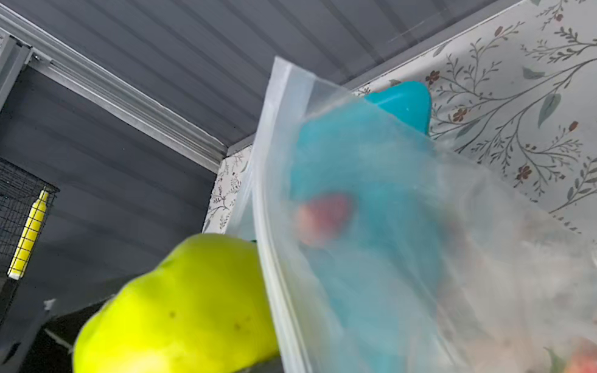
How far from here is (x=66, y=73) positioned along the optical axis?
29.70 inches

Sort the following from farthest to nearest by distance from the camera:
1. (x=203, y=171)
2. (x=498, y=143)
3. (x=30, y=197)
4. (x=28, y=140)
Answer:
(x=203, y=171), (x=28, y=140), (x=30, y=197), (x=498, y=143)

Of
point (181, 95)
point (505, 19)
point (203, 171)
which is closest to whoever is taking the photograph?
point (505, 19)

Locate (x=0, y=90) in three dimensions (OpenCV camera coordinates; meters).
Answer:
(-0.457, -0.132, 0.681)

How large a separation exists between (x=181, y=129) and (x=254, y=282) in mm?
810

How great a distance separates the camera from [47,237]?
690 millimetres

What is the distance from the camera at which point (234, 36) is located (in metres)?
0.65

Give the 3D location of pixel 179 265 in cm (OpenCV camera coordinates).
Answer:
(-3.0, 1.9, 10.3)

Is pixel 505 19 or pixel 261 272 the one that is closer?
pixel 261 272

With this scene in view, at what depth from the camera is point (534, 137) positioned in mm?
368

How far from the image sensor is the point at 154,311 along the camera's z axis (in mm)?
95

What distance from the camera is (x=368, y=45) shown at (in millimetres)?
607

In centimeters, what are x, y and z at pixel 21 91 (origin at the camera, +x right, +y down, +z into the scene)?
(-44.9, -13.8, 71.9)

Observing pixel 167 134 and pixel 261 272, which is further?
pixel 167 134

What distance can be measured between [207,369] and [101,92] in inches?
31.27

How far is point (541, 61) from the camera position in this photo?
1.302 ft

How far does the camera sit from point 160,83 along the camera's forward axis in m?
0.79

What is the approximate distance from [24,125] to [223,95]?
0.32m

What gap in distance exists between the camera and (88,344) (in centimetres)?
10.0

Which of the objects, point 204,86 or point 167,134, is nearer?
point 204,86

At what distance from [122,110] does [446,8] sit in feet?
1.92

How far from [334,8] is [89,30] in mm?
405

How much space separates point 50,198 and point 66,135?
0.667 ft
